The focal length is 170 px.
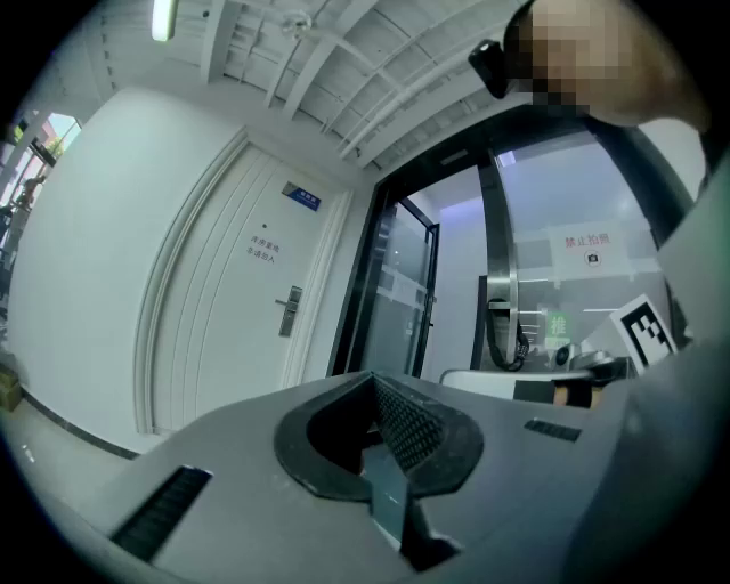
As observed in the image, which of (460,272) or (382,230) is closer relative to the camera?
(382,230)

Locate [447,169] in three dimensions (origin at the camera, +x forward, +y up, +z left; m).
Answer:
(1.206, 1.029, -0.689)

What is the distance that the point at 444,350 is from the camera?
10.766 feet

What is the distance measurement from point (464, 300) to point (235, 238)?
149.82 inches

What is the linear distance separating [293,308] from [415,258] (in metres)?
1.215

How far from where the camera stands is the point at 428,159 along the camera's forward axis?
1188 mm

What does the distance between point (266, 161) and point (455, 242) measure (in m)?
3.995

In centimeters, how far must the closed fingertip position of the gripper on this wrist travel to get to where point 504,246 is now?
96.6

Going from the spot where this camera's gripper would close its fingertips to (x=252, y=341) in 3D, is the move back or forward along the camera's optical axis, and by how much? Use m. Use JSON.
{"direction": "forward", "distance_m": 0.767}

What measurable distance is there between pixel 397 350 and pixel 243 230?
1.409 meters

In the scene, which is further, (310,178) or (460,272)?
(460,272)

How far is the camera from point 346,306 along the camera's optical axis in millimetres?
1226

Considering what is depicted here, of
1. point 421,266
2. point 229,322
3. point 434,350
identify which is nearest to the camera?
point 229,322

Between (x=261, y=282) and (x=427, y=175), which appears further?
(x=427, y=175)

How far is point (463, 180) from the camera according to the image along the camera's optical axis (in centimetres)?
307.0

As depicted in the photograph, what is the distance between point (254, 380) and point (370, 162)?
2.184m

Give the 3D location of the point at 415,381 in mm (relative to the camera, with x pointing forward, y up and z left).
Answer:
(94, -55, -30)

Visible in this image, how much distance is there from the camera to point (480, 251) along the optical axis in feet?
10.895

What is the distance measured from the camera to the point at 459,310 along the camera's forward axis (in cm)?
334.9

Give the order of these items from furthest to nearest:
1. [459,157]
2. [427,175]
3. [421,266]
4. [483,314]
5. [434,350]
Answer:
1. [434,350]
2. [483,314]
3. [421,266]
4. [427,175]
5. [459,157]

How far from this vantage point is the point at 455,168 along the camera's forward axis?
3.841ft

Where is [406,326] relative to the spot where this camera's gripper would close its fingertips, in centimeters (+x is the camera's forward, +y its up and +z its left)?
(135.2, -26.6, -34.2)

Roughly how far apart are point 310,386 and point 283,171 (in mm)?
1453

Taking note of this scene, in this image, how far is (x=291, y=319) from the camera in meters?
1.042

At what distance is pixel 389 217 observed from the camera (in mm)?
1449

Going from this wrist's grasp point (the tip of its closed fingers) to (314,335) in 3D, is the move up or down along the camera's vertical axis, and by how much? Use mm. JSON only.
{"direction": "down", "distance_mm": 250}

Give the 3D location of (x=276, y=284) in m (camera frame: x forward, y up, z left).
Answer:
(1.002, 0.036, 0.561)
